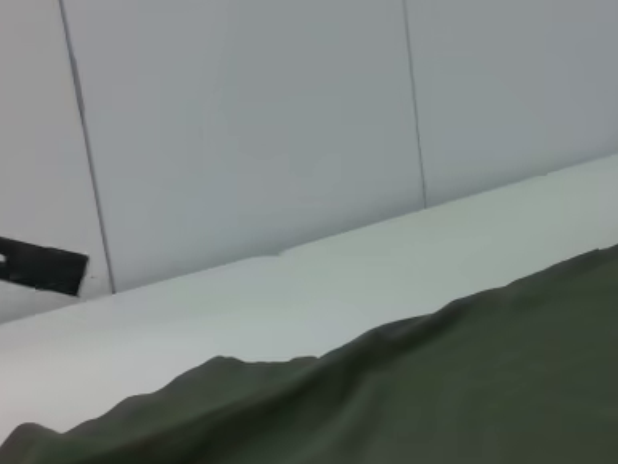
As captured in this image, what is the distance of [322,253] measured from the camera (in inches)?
37.52

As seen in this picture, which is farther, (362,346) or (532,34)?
(532,34)

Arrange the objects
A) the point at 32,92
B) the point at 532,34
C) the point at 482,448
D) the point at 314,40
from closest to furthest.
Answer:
the point at 482,448
the point at 32,92
the point at 314,40
the point at 532,34

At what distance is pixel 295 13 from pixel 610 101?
1.629ft

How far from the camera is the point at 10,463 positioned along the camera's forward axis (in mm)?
520

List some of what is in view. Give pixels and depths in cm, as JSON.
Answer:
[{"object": "shirt", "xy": [551, 426], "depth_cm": 47.8}]

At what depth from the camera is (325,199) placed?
1.05 m

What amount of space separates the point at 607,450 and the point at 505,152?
0.77 meters

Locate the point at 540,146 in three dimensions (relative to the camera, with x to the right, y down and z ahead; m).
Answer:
(0.293, -0.108, 1.215)

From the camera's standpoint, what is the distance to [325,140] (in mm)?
1040

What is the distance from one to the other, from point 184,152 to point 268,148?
94 millimetres

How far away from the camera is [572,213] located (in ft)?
3.17

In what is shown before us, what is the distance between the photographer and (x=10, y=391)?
0.67 m

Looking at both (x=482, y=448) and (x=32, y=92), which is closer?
(x=482, y=448)

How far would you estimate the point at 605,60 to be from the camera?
4.113 ft

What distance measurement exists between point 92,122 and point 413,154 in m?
0.38

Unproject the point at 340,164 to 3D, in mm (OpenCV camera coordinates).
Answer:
(34, -74, 1055)

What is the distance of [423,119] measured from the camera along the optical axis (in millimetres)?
1112
